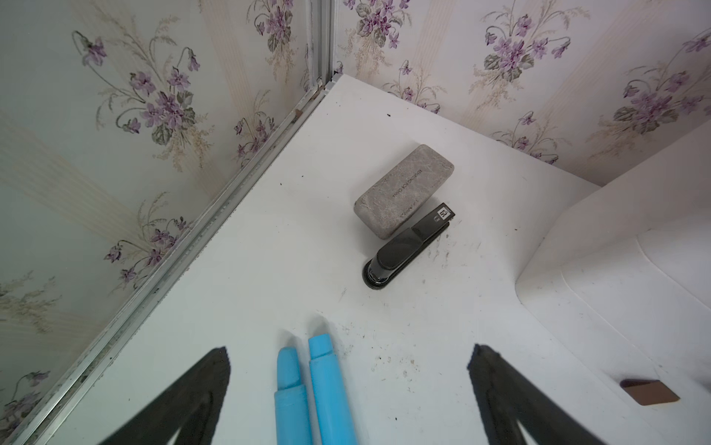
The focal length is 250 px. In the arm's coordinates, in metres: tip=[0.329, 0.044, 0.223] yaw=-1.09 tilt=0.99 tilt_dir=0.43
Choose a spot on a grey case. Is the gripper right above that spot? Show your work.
Grey case: pixel (406, 187)
Where the gripper would land: (336, 367)
Offset right in the picture ≈ 0.092 m
Offset up in the picture ≈ 0.209 m
Picture right, in the arm's axes = (cos(yaw), sin(yaw)) = (cos(-1.09), sin(-1.09)) = (0.462, -0.887)
Picture up, in the arm's axes = (-sin(yaw), cos(yaw)) = (0.887, 0.462)
Move = offset right × picture right + offset up × picture up = 0.092 × (0.462, -0.887) + 0.209 × (0.887, 0.462) = (0.228, 0.015) m
Target = tip + move = (0.329, 0.044) + (0.228, 0.015) = (0.557, 0.059) m
Length of the move = √(0.228² + 0.015²) = 0.228 m
Lined up (within 0.02 m)? 0.228 ≥ 0.02, so no
